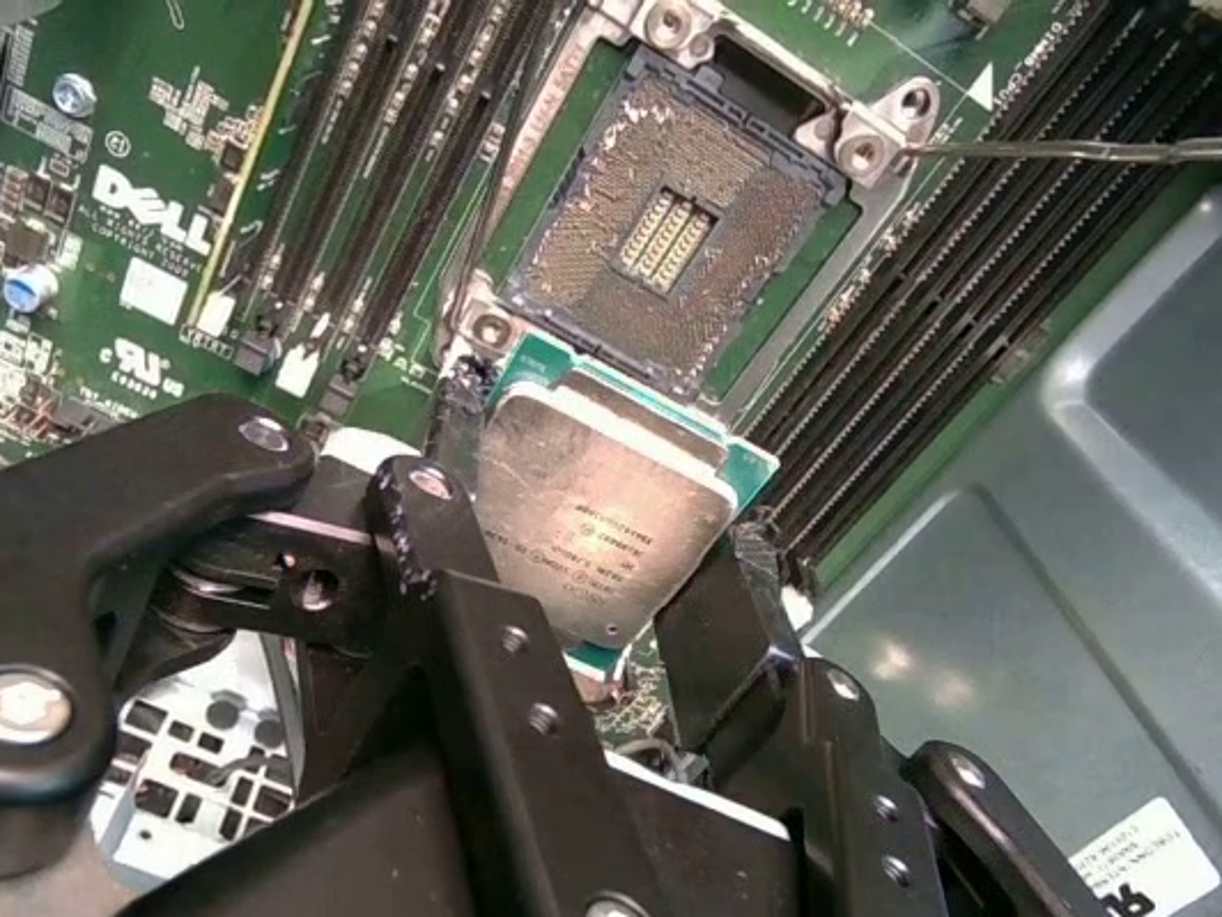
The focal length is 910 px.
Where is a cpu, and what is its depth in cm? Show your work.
Position in the image: (605, 518)
Edges: (483, 427), (686, 578)
Span in the image = √((686 - 483)² + (578 - 427)²) = 253 px
True span ≈ 4.2 cm
Distance from the camera = focal length · true span / span in the image = 910 · 4.2 / 253 = 15.1 cm
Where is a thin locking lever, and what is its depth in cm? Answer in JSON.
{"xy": [1083, 150], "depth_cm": 13.7}
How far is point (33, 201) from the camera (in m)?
0.20
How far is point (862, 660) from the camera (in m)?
0.23
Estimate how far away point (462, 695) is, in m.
0.08
